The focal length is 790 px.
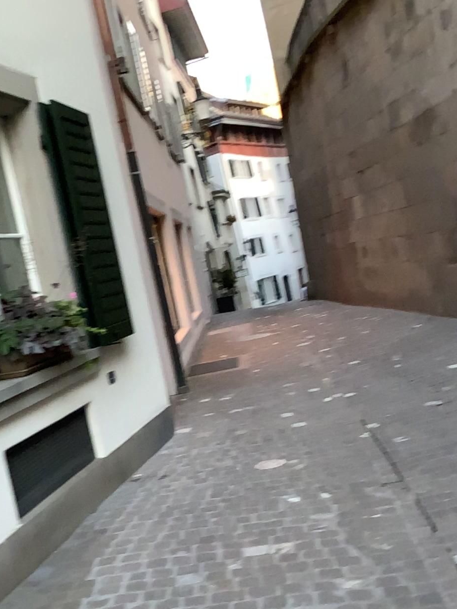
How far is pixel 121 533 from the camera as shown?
4023 millimetres

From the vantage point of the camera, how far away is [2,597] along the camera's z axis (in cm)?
343

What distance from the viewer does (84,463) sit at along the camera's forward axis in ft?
15.5

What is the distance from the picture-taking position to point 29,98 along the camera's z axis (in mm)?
4838

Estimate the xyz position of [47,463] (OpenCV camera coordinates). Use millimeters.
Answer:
(-995, 872, 4297)

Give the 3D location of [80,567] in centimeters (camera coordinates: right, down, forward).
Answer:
(-69, 122, 363)

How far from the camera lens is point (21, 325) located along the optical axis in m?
4.12

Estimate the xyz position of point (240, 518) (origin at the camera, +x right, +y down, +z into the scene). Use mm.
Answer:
(61, 1092, 4029)

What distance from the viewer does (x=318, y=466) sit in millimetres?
4713

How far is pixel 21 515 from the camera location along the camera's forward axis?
3.87 meters

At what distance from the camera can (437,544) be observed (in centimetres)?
337

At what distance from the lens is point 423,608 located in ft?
9.34
